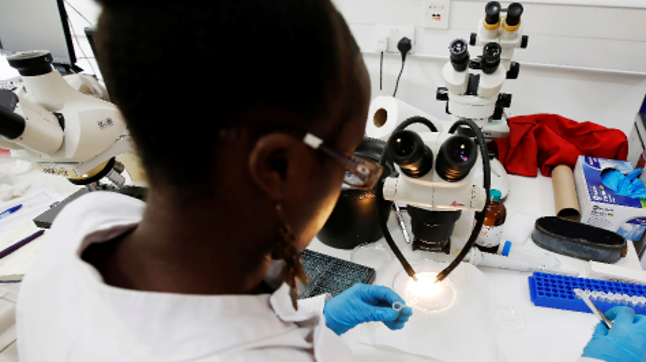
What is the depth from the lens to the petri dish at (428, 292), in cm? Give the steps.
Edges: (394, 290), (456, 290)
Real span across the line of sight ≈ 15.8 cm
Apparent span = 456 − 394 = 62 px
Focal length ≈ 380 px
Distance from the camera = focal length × real span / apparent span = 380 × 15.8 / 62 = 96.8 cm
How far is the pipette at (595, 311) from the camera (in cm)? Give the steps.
Edges: (576, 288), (611, 327)
Real span across the line of sight ≈ 11.5 cm
Apparent span = √((611 − 576)² + (327 − 288)²) = 52 px
Distance from the camera = focal length × real span / apparent span = 380 × 11.5 / 52 = 84.0 cm
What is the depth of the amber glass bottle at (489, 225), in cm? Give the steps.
Edges: (500, 191), (483, 251)
Real span across the line of sight ≈ 17.3 cm
Apparent span = √((500 − 483)² + (251 − 191)²) = 62 px
Distance from the camera = focal length × real span / apparent span = 380 × 17.3 / 62 = 106.0 cm
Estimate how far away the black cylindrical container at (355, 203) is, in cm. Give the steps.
Edges: (384, 140), (335, 248)
Real span across the line of sight ≈ 34.3 cm
Apparent span = √((384 − 335)² + (248 − 140)²) = 119 px
Distance from the camera = focal length × real span / apparent span = 380 × 34.3 / 119 = 109.5 cm
